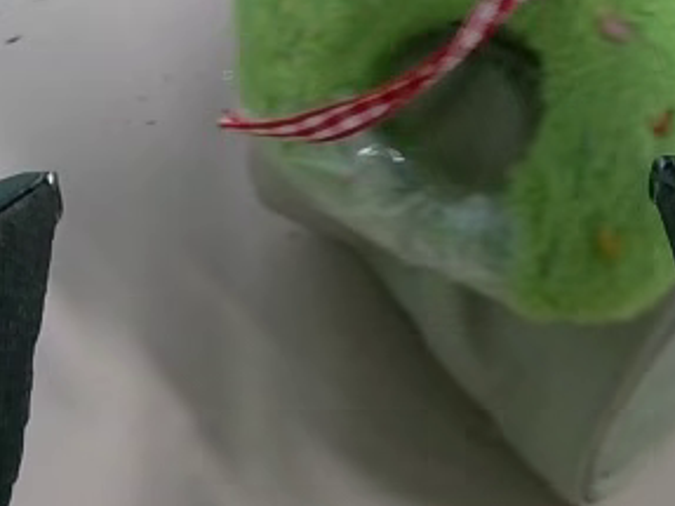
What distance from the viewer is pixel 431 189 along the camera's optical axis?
139 mm

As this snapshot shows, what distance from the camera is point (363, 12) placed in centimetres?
13.4

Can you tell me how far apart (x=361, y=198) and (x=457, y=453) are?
0.062 metres

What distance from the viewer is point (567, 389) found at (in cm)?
15.8

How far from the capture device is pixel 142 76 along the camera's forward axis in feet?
0.776

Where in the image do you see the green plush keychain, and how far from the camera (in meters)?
[502, 111], 0.136 meters

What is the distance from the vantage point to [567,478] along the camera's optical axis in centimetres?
16.6

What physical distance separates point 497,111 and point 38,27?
0.507ft

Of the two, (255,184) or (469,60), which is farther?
(255,184)

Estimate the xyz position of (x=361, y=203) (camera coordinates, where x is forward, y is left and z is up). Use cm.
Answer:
(13.9, -0.3, 0.8)

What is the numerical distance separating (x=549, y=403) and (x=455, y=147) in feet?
0.162

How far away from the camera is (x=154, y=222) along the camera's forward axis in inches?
7.93

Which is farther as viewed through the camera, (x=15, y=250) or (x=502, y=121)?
(x=502, y=121)

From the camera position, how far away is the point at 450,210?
136 millimetres

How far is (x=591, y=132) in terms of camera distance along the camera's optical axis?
12.3cm

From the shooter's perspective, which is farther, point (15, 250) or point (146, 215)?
point (146, 215)

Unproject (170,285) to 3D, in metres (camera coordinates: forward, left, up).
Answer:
(0.190, 0.034, -0.007)
